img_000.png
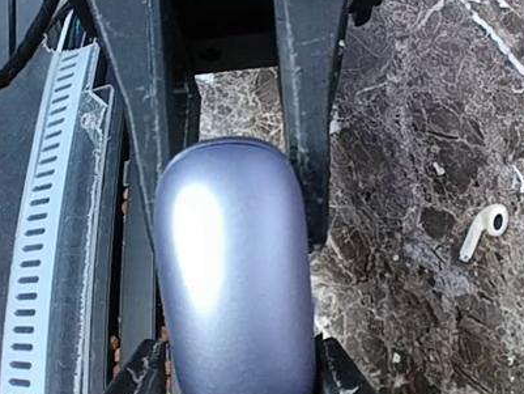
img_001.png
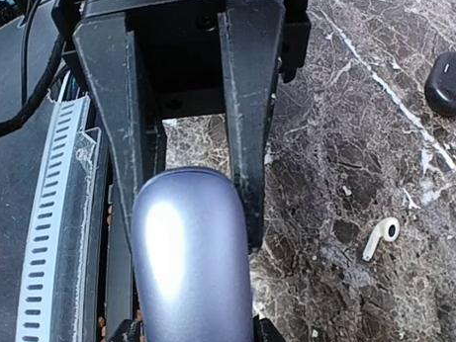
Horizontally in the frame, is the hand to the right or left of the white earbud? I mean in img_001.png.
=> left
